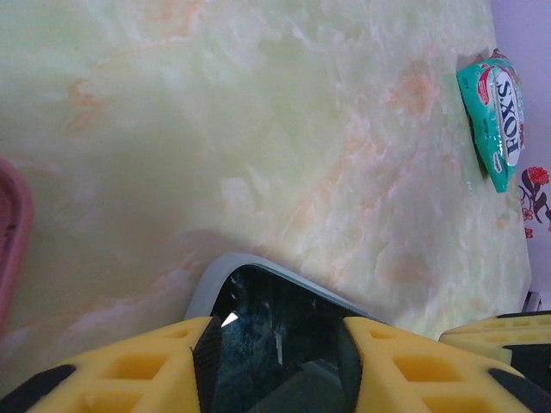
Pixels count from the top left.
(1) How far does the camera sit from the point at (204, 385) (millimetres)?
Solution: About 77 millimetres
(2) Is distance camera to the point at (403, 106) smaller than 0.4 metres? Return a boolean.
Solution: True
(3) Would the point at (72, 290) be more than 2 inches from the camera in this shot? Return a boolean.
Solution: True
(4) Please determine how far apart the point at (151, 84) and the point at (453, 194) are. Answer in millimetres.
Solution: About 274 millimetres
